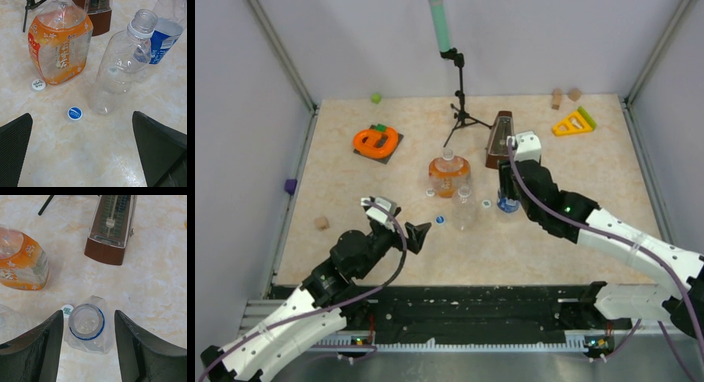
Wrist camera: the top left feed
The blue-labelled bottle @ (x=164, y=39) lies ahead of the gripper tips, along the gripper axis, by 19.4 cm.
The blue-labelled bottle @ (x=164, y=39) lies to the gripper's right.
